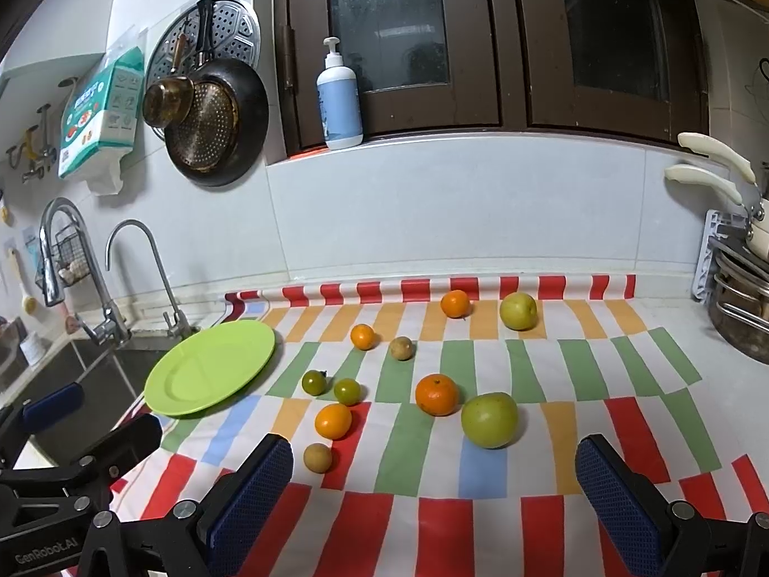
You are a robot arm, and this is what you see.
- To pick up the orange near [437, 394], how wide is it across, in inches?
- 1.7 in.
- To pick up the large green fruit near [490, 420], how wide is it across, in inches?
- 1.9 in.
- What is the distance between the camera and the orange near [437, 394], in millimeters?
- 314 mm.
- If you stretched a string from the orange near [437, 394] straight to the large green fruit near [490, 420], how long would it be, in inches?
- 2.5 in.
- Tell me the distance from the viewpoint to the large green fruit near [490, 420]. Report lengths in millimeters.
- 269 mm.
